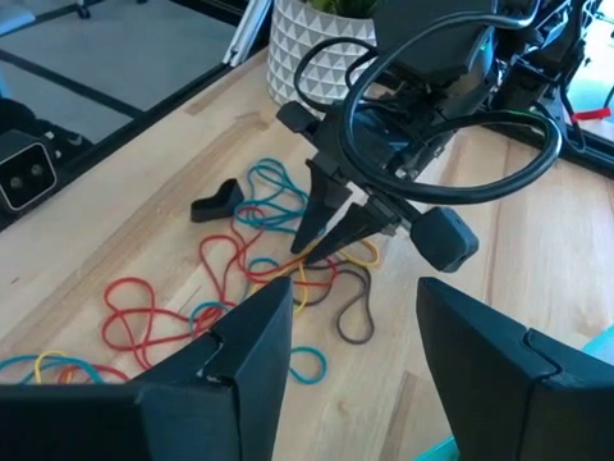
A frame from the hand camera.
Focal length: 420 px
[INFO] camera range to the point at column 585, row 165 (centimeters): 55.2
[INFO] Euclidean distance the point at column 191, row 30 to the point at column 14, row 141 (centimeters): 237.7
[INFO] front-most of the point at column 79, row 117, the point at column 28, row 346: point at column 28, row 346
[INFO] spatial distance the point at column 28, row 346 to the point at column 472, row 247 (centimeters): 29.5
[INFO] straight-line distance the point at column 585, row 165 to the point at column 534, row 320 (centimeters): 31.6
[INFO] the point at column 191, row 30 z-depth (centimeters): 238.5
